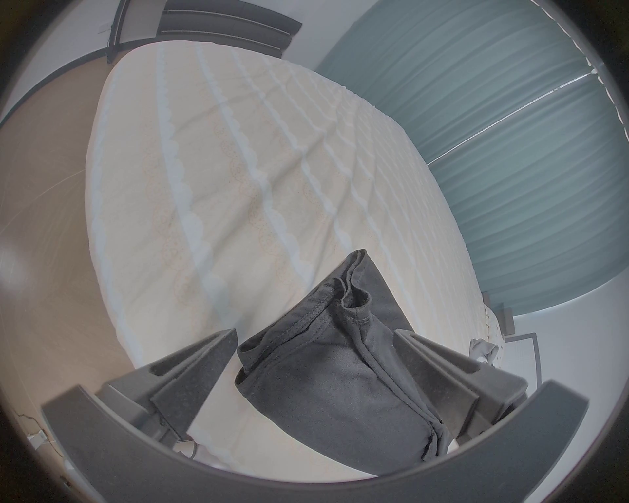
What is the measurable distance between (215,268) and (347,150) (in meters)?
0.297

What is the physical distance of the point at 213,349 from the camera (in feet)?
0.225

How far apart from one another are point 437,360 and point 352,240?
17.1cm

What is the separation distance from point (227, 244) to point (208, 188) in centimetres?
5.5

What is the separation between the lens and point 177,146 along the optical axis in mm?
117

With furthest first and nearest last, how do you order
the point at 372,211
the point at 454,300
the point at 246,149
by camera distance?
the point at 454,300 > the point at 372,211 > the point at 246,149

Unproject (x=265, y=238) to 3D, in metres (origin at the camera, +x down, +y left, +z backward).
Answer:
(-0.011, 0.043, -0.146)

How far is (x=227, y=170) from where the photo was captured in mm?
142

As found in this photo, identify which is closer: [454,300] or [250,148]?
[250,148]

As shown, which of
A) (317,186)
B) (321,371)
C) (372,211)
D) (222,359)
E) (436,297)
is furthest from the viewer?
(436,297)

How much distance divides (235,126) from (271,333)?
0.718 ft

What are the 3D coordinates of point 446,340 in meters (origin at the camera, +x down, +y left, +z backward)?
(0.215, -0.321, -0.319)

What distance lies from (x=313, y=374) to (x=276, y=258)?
0.102 meters

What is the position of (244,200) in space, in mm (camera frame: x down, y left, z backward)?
(-46, 63, -143)

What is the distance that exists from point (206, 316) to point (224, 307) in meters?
0.014

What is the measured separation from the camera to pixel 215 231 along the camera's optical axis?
122 millimetres

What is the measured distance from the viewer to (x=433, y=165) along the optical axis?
116.9 cm

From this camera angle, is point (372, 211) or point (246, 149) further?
point (372, 211)

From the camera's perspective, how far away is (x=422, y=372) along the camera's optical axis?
0.192 feet

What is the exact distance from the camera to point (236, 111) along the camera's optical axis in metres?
0.168

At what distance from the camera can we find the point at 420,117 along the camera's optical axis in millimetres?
1048

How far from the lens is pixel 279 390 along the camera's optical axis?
0.103m

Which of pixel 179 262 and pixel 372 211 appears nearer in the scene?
pixel 179 262
